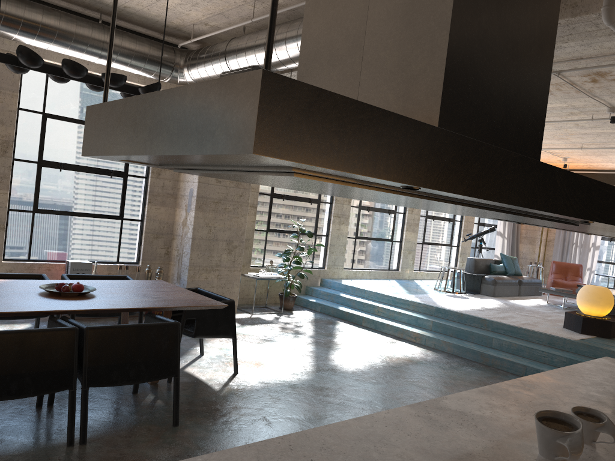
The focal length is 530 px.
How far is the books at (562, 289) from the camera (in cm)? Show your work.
Endpoints: (550, 288), (572, 290)
True span: about 43.2 cm
Apparent span = sqrt((572 - 550)^2 + (290 - 288)^2) = 22 px
Depth = focal length * true span / apparent span = 530 * 43.2 / 22 = 1040.7 cm
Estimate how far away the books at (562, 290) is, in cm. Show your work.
Endpoints: (549, 288), (573, 291)
True span: about 44.0 cm
Apparent span = sqrt((573 - 549)^2 + (291 - 288)^2) = 24 px
Depth = focal length * true span / apparent span = 530 * 44.0 / 24 = 971.7 cm
